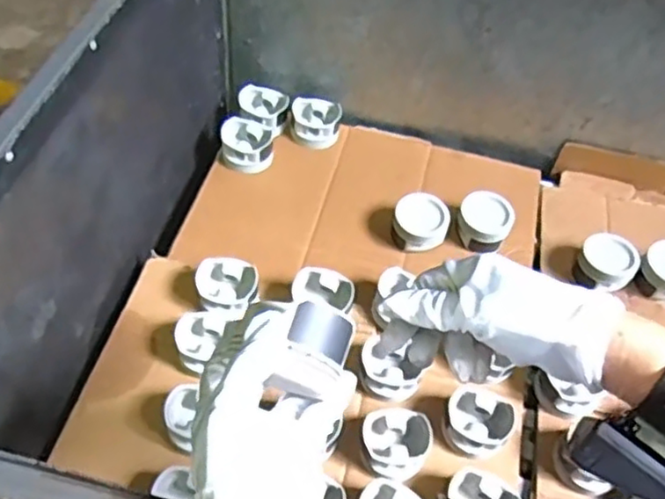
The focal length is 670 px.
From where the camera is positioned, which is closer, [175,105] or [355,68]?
[175,105]

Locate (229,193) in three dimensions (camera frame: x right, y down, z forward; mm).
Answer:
(-151, -82, 976)

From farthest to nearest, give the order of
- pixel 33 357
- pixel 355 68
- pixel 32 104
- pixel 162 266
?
pixel 355 68
pixel 162 266
pixel 33 357
pixel 32 104

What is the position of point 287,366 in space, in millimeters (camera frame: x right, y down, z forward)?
(-28, 71, 405)

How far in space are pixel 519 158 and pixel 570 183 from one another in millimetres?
89

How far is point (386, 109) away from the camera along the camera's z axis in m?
1.06

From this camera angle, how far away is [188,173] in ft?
3.34

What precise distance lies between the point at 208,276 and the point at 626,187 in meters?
0.65

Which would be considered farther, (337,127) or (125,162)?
(337,127)

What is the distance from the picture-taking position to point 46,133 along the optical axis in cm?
59.6

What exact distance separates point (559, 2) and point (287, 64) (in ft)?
1.33

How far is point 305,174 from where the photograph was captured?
39.60 inches

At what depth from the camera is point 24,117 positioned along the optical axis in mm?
568

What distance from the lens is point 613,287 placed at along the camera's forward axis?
88.9 centimetres

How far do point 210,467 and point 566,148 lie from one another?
0.85 meters

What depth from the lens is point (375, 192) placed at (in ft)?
3.27

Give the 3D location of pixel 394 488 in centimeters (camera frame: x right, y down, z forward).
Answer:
(6.6, 25.5, 71.1)

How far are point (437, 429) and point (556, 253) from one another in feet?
1.10

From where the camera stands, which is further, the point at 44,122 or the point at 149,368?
the point at 149,368

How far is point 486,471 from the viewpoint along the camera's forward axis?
0.72m

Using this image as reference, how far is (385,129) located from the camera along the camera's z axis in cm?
108.2

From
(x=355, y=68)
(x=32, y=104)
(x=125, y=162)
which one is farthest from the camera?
(x=355, y=68)

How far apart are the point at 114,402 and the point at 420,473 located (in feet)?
1.18
